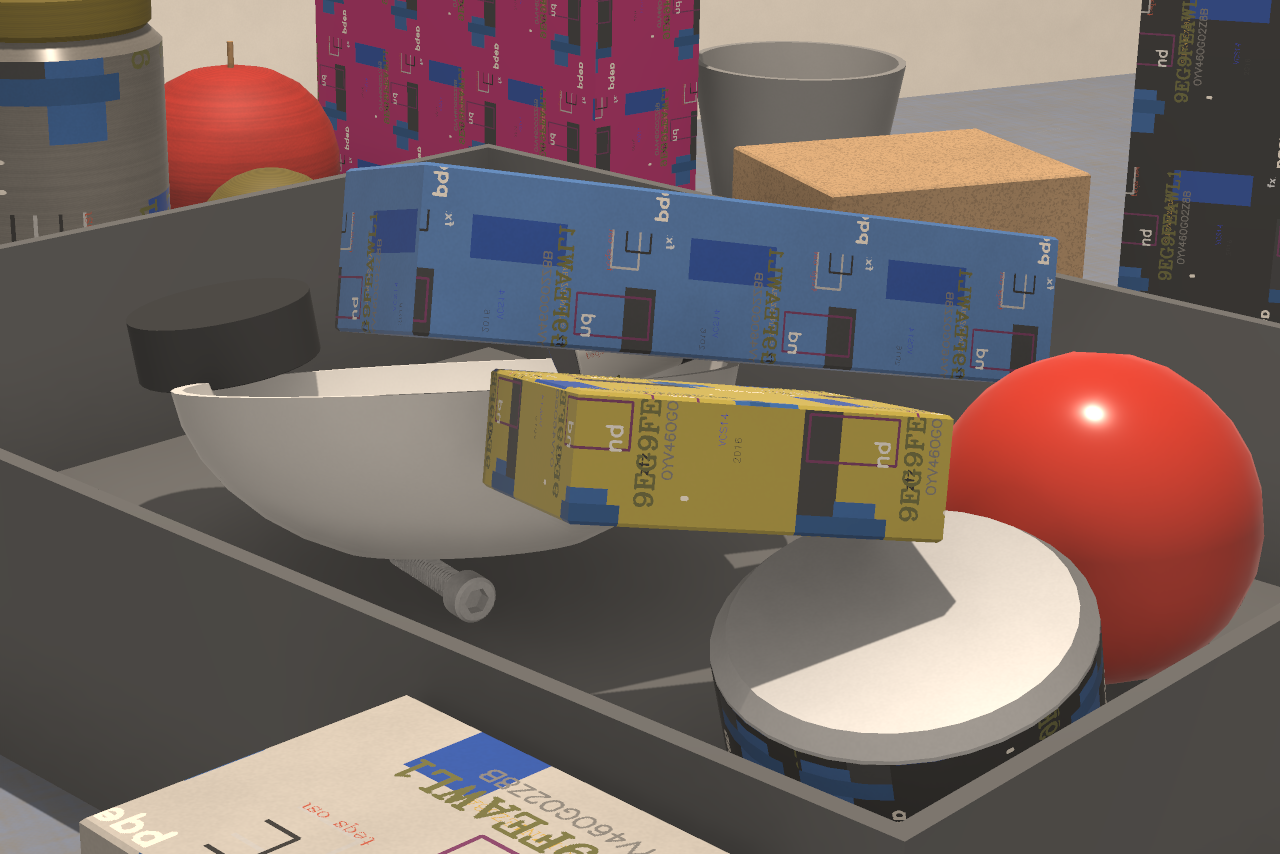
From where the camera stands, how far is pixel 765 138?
0.965 meters

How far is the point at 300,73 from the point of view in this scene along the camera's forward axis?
3.917 ft

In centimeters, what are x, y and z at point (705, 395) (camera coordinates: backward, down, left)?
(-51.4, -0.7, -1.4)

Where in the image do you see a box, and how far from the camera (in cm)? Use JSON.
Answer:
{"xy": [685, 275], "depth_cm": 57.9}

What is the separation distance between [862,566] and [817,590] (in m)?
0.012

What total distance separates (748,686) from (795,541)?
5.1 centimetres

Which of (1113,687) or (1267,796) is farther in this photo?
(1113,687)

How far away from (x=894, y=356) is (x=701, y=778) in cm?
23.0

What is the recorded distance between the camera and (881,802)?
49.9 cm

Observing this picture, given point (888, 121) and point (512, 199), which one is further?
point (888, 121)

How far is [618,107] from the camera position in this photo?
93.2 centimetres

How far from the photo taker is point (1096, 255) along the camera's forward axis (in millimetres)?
1001

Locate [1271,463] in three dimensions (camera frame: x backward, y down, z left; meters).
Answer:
(-0.652, 0.010, -0.171)

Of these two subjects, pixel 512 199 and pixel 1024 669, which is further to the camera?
pixel 512 199

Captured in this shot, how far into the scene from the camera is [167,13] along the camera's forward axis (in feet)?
3.774

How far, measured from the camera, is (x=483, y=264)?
0.552 metres

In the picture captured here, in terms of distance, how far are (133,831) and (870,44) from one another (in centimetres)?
103.5

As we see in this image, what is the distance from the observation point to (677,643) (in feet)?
2.024

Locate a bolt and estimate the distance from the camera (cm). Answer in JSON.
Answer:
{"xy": [453, 587], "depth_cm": 62.4}
